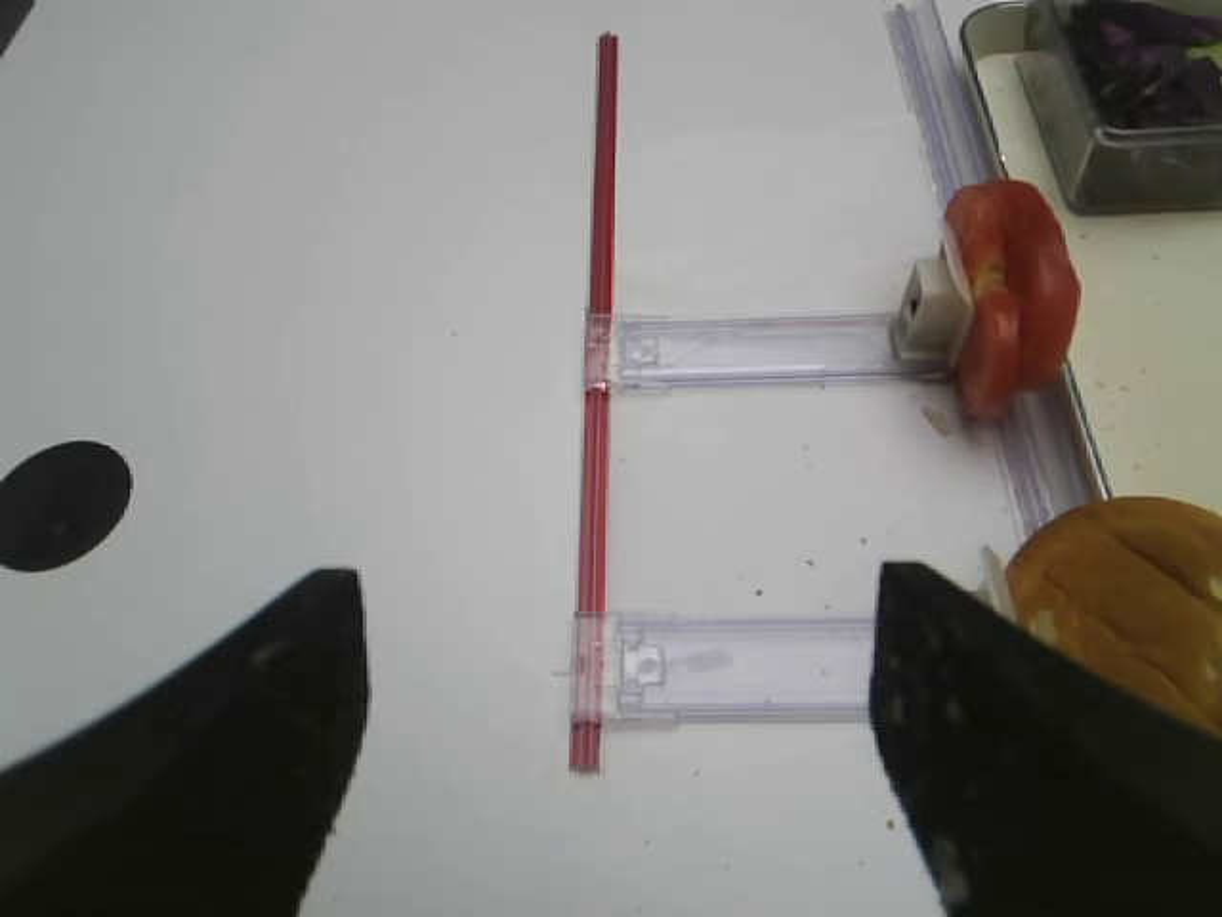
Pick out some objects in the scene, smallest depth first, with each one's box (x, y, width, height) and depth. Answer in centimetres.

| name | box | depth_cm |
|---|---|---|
| brown bread bun | [1006, 497, 216, 239] | 28.7 |
| clear plastic strip | [573, 613, 301, 113] | 33.2 |
| red tomato | [957, 288, 63, 130] | 33.6 |
| red rod | [569, 34, 50, 738] | 35.9 |
| black disc | [0, 441, 134, 130] | 38.9 |
| clear plastic container | [1018, 0, 204, 214] | 40.9 |
| clear plastic strip | [586, 313, 361, 79] | 41.0 |

